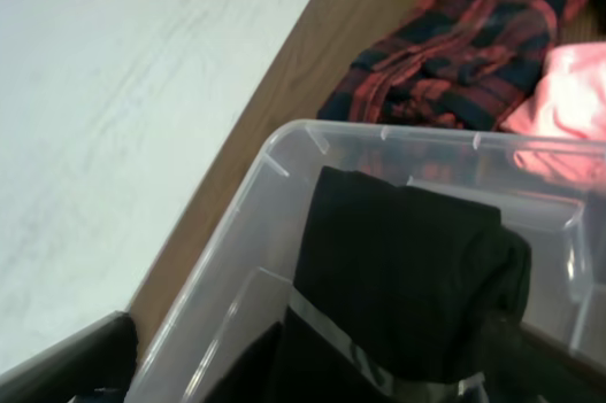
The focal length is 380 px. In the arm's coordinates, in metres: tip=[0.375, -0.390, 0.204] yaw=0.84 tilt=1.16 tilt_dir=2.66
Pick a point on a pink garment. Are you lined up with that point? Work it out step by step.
Pink garment: pixel (597, 101)
Going straight down, the gripper lands at: (407, 391)
Offset right in the picture ≈ 0.143 m
Offset up in the picture ≈ 0.174 m
Picture right, in the arm's axes = (cos(yaw), sin(yaw)) = (cos(0.84), sin(0.84)) = (0.667, 0.745)
Picture up, in the arm's axes = (-sin(yaw), cos(yaw)) = (-0.745, 0.667)
Move = offset right · picture right + offset up · picture up = 0.143 · (0.667, 0.745) + 0.174 · (-0.745, 0.667) = (-0.034, 0.223) m
New position = tip + move = (0.375, -0.390) + (-0.034, 0.223) = (0.341, -0.167) m
Distance to move = √((-0.034)² + 0.223²) = 0.226 m
Lined up (within 0.02 m)? 0.226 ≥ 0.02, so no
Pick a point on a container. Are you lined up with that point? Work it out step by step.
Container: pixel (576, 191)
Going straight down, the gripper lands at: (407, 391)
Offset right in the picture ≈ 0.093 m
Offset up in the picture ≈ 0.077 m
Picture right, in the arm's axes = (cos(yaw), sin(yaw)) = (cos(0.84), sin(0.84)) = (0.667, 0.745)
Picture up, in the arm's axes = (-sin(yaw), cos(yaw)) = (-0.745, 0.667)
Move = offset right · picture right + offset up · picture up = 0.093 · (0.667, 0.745) + 0.077 · (-0.745, 0.667) = (0.005, 0.121) m
New position = tip + move = (0.375, -0.390) + (0.005, 0.121) = (0.380, -0.269) m
Distance to move = √(0.005² + 0.121²) = 0.121 m
Lined up (within 0.02 m)? 0.121 ≥ 0.02, so no
